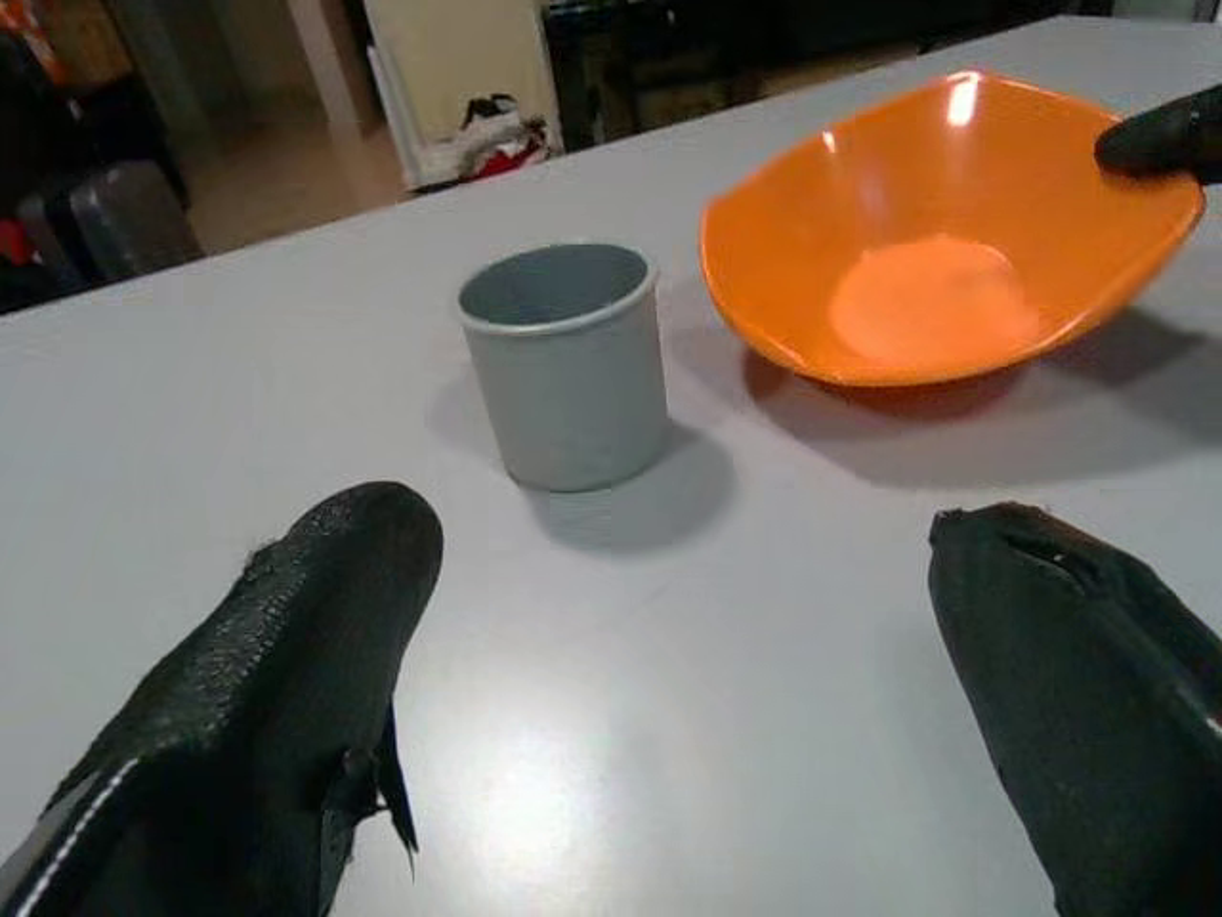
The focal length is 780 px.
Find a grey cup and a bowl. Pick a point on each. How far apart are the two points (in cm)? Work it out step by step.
Grey cup: pixel (558, 348), depth ≈ 26.8 cm
Bowl: pixel (944, 237), depth ≈ 38.9 cm
Offset across the image ≈ 20.0 cm
Depth offset = 38.9 − 26.8 = 12.1 cm
Total distance = √(offset across the image² + depth offset²) = √(20.0² + 12.1²) = 23.4 cm
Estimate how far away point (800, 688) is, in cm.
22.3
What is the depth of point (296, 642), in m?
0.066
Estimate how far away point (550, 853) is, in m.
0.196
